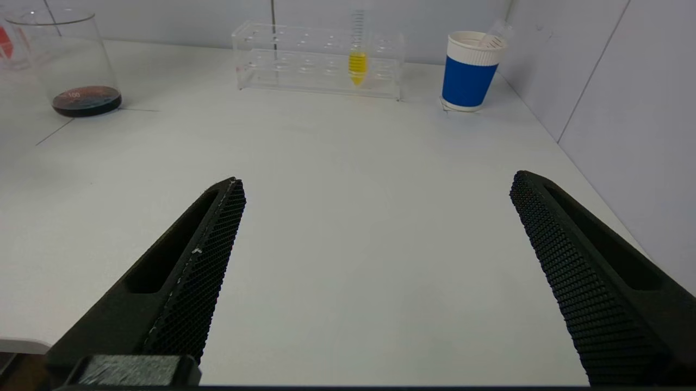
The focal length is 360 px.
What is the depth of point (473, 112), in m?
0.502
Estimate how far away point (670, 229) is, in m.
0.284
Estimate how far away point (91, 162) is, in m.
0.352
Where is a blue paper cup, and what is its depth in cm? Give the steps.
Pixel: (472, 63)
Edges: (469, 111), (478, 32)
Size in pixels = √((478 - 469)² + (111 - 32)²) = 80 px
True size ≈ 11.0 cm
Depth = focal length · true size / size in pixels = 360 · 11.0 / 80 = 49.5 cm
